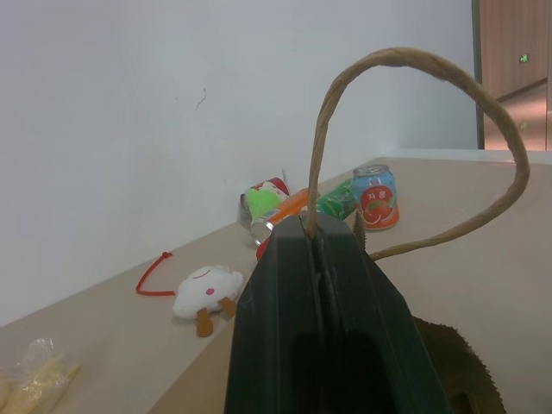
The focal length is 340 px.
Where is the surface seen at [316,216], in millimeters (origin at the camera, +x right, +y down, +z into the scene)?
(10, 2, 87)

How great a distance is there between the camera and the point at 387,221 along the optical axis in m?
0.516

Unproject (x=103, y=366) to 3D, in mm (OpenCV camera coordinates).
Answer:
(-191, 177, 373)

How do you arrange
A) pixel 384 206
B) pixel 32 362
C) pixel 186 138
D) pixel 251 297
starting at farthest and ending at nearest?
1. pixel 186 138
2. pixel 384 206
3. pixel 32 362
4. pixel 251 297

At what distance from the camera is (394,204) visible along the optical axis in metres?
0.518

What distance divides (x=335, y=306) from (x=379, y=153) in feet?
3.010

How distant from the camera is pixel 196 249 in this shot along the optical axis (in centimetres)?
63.0

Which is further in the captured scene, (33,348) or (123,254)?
(123,254)

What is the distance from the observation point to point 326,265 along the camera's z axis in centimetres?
6.8

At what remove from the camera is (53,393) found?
0.338 metres

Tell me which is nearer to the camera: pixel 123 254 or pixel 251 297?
pixel 251 297

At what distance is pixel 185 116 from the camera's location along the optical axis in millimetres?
633

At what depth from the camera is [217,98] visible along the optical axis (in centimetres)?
66.3

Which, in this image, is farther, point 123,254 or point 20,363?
point 123,254

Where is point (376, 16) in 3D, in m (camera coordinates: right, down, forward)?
(0.253, -0.482, 0.848)

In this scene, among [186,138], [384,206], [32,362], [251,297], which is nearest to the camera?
[251,297]

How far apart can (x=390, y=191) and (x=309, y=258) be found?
0.473 m

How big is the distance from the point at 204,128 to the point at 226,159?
2.92 inches

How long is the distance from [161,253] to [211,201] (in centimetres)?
13.8

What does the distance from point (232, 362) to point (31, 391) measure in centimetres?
39.3

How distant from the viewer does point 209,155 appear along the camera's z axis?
0.668 meters

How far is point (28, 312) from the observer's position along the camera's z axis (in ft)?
1.755
